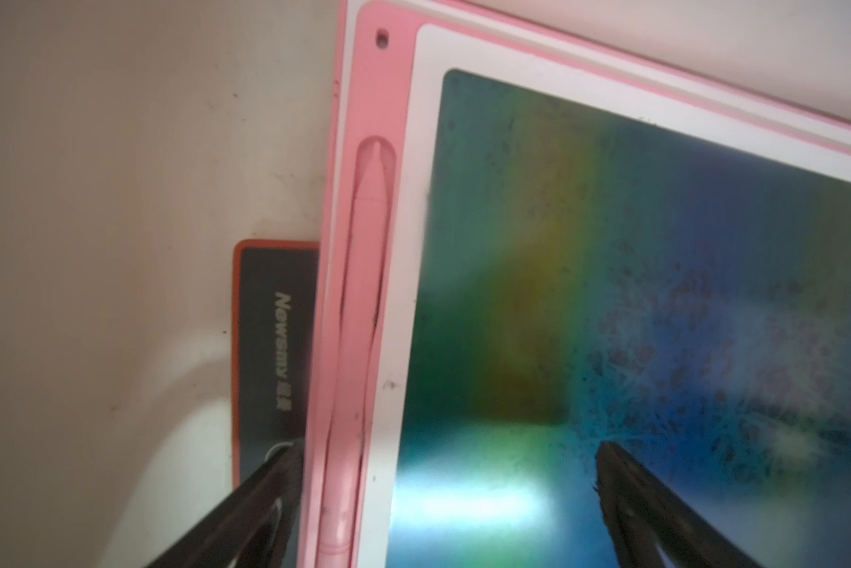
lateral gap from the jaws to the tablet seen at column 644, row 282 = 6.7 centimetres to the right
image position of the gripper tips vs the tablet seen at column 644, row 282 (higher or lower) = lower
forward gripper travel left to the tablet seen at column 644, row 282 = 3.5 centimetres
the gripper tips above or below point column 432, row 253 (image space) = below
